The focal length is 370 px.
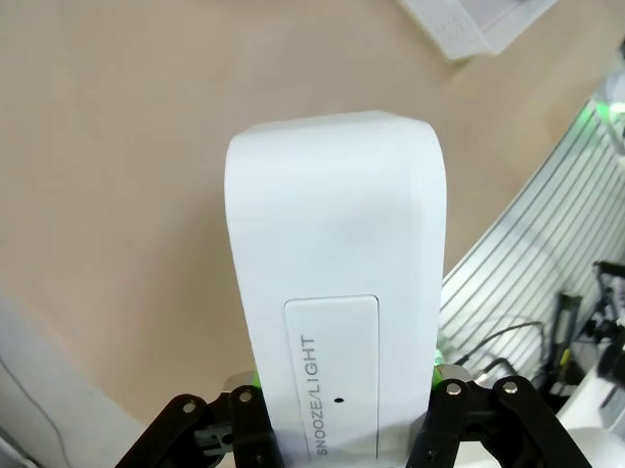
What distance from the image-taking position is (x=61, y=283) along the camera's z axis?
0.285m

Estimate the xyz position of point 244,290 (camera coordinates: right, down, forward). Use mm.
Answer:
(-15, 13, 82)

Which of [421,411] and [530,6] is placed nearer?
[421,411]

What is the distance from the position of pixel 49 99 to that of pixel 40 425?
1142 millimetres

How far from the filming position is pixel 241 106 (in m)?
0.309

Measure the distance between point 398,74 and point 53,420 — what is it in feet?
4.226

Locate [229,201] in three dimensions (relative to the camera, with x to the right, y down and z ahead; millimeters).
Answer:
(-17, -7, 76)

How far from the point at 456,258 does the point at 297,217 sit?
354 millimetres

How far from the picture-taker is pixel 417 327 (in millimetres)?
84

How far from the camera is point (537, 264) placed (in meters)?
0.603

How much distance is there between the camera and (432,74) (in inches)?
13.88

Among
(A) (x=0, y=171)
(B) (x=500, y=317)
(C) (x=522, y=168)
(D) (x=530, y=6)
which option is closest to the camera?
(A) (x=0, y=171)

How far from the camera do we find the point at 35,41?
24.5 cm

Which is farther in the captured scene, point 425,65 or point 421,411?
point 425,65

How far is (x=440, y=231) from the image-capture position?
0.077m

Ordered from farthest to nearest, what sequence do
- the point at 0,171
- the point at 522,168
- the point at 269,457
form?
the point at 522,168 → the point at 0,171 → the point at 269,457

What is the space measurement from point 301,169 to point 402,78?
32.0cm

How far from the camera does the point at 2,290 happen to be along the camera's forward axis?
26.7 centimetres

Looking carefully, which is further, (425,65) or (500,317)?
(500,317)

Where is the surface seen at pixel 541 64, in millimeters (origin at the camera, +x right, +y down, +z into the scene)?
(306, -226, 392)

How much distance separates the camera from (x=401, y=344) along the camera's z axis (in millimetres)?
85

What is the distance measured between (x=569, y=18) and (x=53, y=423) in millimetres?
1609

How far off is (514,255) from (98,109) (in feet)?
2.088
